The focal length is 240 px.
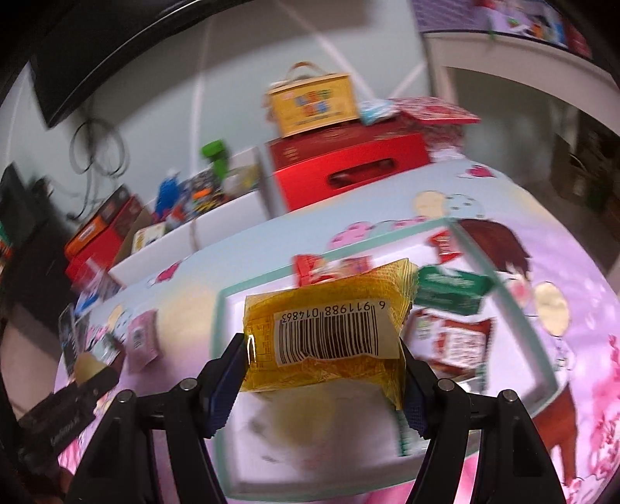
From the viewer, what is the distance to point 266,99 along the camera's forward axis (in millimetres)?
505

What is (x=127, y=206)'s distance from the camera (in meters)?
0.540

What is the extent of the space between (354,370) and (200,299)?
0.283m

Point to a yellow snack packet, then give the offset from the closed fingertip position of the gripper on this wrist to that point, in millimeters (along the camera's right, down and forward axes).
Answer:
(329, 330), offset (5, -13, -33)

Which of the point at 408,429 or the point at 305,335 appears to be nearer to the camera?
the point at 305,335

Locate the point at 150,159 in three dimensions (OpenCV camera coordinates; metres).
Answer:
(-0.491, -0.344, 0.532)

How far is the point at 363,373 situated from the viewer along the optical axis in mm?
94

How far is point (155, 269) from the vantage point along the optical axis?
429 millimetres

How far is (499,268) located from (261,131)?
642 mm

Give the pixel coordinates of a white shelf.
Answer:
[523,58]

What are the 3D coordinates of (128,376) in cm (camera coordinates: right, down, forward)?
(-27.9, 15.4, 25.2)

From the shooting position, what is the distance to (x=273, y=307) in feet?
0.362

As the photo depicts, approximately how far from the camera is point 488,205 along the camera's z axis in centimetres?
26.4

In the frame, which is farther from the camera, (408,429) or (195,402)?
(408,429)

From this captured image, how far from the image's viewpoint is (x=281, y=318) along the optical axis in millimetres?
106

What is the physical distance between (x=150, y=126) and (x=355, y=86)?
23.56 inches

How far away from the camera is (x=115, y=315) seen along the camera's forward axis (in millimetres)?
351

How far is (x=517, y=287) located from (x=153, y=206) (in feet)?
2.949

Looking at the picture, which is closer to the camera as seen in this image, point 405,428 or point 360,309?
point 360,309
